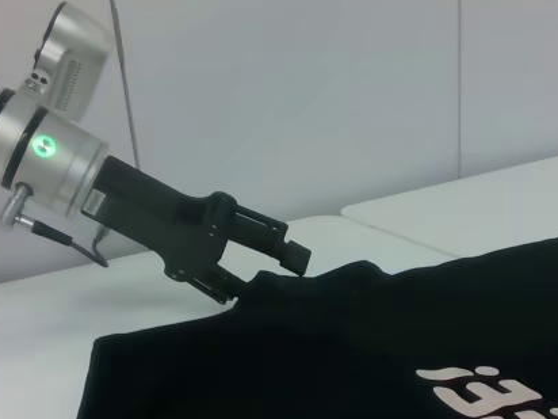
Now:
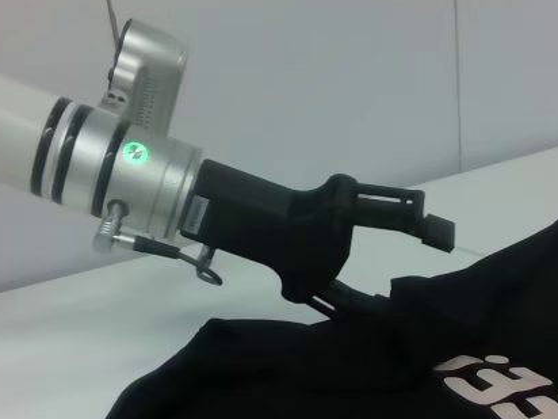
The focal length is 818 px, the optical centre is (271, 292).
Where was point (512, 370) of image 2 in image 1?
[502, 383]
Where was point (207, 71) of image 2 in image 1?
[207, 69]
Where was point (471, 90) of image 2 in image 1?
[471, 97]
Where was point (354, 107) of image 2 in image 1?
[353, 111]
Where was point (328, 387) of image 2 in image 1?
[317, 393]
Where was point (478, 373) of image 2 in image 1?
[468, 386]
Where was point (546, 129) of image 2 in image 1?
[544, 139]
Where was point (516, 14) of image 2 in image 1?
[518, 23]
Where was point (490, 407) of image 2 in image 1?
out of view
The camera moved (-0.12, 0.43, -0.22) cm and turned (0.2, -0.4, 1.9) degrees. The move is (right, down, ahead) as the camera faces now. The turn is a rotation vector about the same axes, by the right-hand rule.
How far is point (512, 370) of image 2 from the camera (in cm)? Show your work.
In image 1: (502, 383)
Lens distortion: small
Corrected for the turn = (502, 383) rotated by (-0.2, 0.4, -1.9) degrees = (511, 378)
Parallax in y = 378 - 370 = 8 px, too small to triangulate
Estimated depth ≈ 47.0 cm
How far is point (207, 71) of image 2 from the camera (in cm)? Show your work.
In image 1: (207, 69)
Lens distortion: small
Corrected for the turn = (207, 69) rotated by (-0.2, 0.4, -1.9) degrees = (206, 74)
Parallax in y = 74 - 71 = 3 px, too small to triangulate
Estimated depth ≈ 79.5 cm
